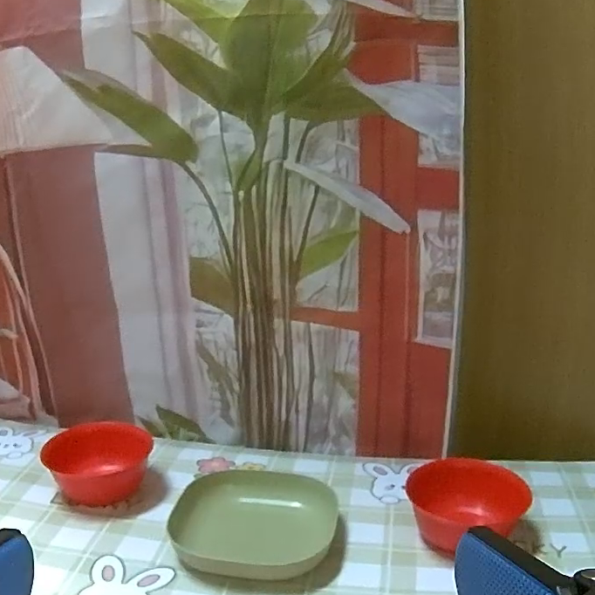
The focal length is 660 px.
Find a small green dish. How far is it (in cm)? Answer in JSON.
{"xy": [237, 524], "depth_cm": 60.7}
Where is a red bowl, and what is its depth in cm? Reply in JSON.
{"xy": [101, 481], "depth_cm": 62.2}
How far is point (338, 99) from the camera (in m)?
0.624
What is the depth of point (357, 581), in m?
0.537
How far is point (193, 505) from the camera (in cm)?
61.8
